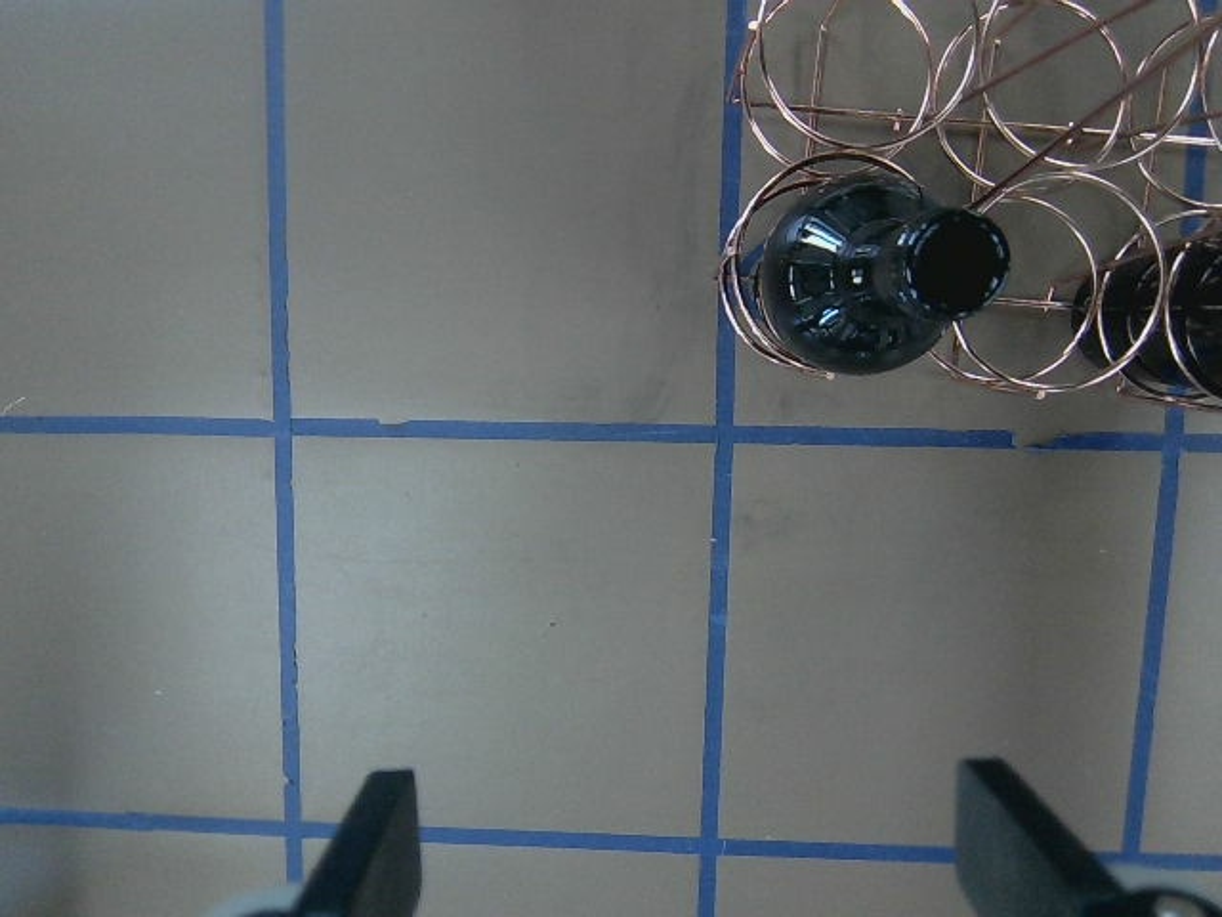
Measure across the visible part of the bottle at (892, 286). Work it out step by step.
True size ≈ 6.9 cm
Edges: (814, 188), (935, 340)
Size in the image = √((935 - 814)² + (340 - 188)²) = 194 px
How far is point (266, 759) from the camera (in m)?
0.522
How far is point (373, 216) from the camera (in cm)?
48.0
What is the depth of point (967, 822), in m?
0.141
